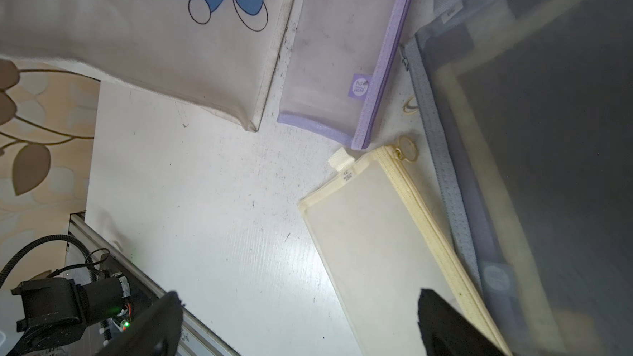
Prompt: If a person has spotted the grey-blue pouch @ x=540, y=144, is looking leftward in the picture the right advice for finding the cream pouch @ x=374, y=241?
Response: Yes

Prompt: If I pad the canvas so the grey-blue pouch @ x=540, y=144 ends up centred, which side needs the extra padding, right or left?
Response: Right

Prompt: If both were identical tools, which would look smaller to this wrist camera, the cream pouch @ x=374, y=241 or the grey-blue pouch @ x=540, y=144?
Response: The cream pouch

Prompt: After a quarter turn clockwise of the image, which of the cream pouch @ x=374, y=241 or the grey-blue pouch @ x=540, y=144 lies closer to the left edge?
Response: The cream pouch

